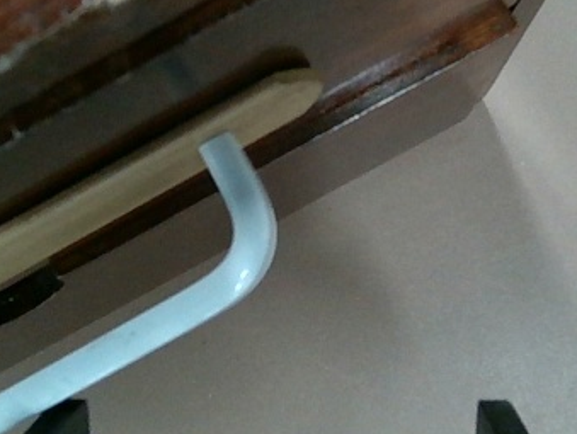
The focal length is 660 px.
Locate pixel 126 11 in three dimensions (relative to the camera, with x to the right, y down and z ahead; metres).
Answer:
(-0.020, -0.026, 0.081)

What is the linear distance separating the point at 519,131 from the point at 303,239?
0.10 m

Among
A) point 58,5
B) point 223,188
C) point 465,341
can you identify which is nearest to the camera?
point 58,5

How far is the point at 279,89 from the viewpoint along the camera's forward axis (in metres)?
0.13

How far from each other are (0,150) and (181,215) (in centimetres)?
11.0

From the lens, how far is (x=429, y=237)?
282 millimetres

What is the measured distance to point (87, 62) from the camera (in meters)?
0.09

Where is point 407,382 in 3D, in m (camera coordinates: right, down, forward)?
(0.050, 0.069, 0.277)

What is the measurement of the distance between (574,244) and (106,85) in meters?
0.23

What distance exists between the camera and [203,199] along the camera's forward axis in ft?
0.67

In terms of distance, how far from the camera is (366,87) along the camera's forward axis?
178 mm

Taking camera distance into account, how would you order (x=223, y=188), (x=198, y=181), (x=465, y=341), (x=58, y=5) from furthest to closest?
(x=465, y=341), (x=198, y=181), (x=223, y=188), (x=58, y=5)

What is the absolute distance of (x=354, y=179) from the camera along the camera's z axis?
0.29 meters

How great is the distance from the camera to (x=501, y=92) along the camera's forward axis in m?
0.28

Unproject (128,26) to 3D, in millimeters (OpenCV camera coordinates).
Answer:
(-20, -25, 85)

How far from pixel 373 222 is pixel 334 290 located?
34 millimetres

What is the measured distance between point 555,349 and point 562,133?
9.2 centimetres

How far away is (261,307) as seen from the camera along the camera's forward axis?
0.947ft

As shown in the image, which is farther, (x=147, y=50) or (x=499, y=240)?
(x=499, y=240)

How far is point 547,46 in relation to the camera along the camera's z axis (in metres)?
0.28

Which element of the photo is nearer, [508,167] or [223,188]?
[223,188]

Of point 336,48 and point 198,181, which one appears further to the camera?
point 198,181
